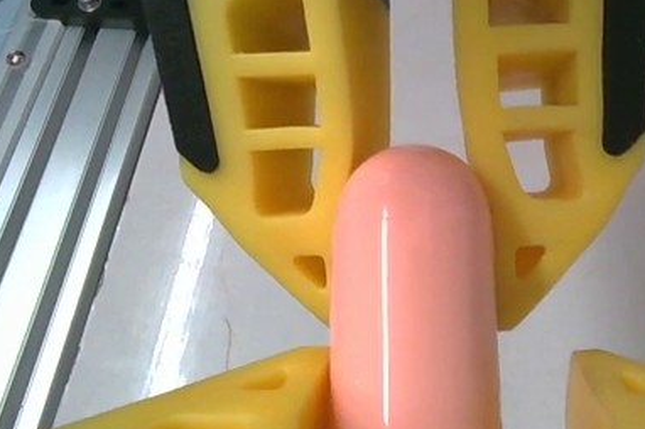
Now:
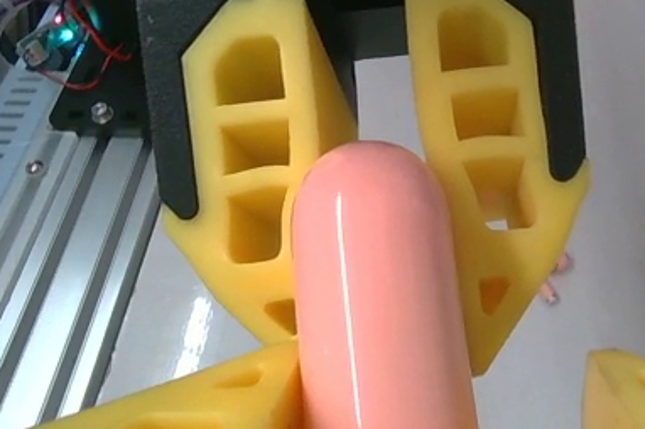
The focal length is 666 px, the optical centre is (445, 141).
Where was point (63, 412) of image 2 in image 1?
[54, 323]
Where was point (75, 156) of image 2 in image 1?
[60, 47]
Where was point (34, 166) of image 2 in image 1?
[16, 57]
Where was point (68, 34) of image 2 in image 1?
out of view
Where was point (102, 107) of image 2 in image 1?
out of view
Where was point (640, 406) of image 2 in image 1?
on the gripper
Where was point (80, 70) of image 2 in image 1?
out of view
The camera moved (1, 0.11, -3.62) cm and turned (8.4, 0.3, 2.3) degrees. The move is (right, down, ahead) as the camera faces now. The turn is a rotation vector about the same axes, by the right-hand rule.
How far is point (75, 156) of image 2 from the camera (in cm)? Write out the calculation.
In image 1: (60, 47)
Lens distortion: small
Without the rotation = (60, 47) rotated by (-8.4, -0.3, -2.3) degrees = (57, 161)
Parallax in x = 57 − 75 = -18 px
Pixels from centre = 57 − 445 = -388 px
Depth = (focal length × move right − pixels from centre × move ahead) ÷ parallax = (666 × 1 − (-388) × (-3.62)) ÷ (-18) = (666 − 1404.56) ÷ (-18) = -738.56 ÷ (-18) = 41.0 cm
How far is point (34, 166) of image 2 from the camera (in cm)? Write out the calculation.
In image 1: (16, 57)
Lens distortion: small
Without the rotation = (16, 57) rotated by (-8.4, -0.3, -2.3) degrees = (12, 172)
Parallax in x = 12 − 34 = -22 px
Pixels from centre = 12 − 445 = -433 px
Depth = (focal length × move right − pixels from centre × move ahead) ÷ parallax = (666 × 1 − (-433) × (-3.62)) ÷ (-22) = (666 − 1567.46) ÷ (-22) = -901.46 ÷ (-22) = 41.0 cm
